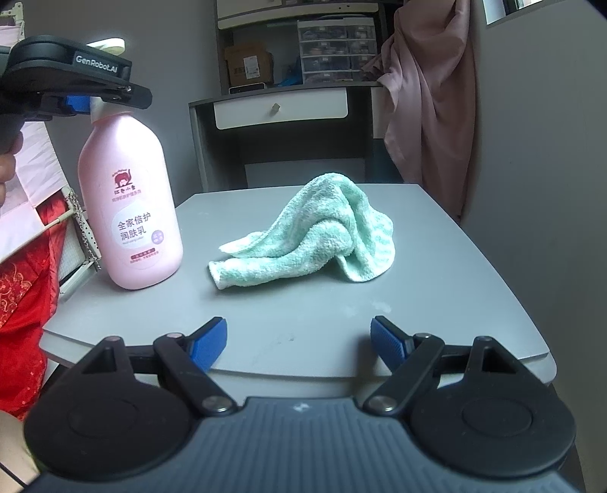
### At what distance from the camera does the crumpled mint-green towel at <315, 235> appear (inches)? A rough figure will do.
9 inches.

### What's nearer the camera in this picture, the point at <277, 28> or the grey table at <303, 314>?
The grey table at <303, 314>.

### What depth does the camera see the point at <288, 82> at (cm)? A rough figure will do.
145 centimeters.

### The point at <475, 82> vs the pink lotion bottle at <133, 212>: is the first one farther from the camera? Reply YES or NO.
YES.

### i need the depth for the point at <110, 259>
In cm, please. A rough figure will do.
22 centimeters.

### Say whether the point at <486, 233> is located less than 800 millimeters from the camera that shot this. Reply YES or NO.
NO.

